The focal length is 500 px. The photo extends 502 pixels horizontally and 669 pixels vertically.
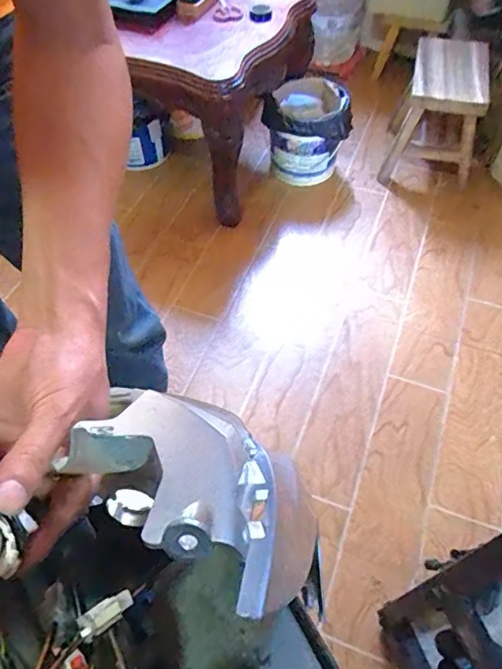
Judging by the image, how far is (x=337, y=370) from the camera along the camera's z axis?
4.033 ft

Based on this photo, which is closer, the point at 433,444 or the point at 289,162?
the point at 433,444

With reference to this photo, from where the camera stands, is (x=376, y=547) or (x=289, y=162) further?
(x=289, y=162)

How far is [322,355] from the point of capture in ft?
4.132

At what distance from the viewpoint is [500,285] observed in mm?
1371

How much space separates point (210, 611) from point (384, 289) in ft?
3.795

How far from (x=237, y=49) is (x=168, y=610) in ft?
4.051

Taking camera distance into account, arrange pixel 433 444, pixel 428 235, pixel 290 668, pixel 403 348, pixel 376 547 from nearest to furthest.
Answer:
pixel 290 668 → pixel 376 547 → pixel 433 444 → pixel 403 348 → pixel 428 235

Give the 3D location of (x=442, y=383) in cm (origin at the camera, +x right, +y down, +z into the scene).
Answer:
(47.3, 12.2, 122.8)

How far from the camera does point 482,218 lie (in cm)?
153.5

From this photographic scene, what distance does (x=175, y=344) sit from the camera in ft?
4.327

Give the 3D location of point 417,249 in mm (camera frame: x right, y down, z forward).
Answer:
(476, -243, 1424)

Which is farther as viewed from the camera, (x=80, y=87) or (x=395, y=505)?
(x=395, y=505)

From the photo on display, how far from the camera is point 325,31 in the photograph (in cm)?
168.6

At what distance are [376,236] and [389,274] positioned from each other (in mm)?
130

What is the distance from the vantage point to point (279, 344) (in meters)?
1.305

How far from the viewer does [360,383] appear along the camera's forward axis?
4.017 ft

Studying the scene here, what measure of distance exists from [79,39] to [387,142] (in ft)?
4.720

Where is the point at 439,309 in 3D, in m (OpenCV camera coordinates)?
(0.500, -0.066, 1.319)

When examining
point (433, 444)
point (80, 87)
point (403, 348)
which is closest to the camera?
point (80, 87)

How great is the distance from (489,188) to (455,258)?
0.294 meters

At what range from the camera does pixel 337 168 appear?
5.208ft

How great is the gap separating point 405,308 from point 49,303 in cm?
114.0
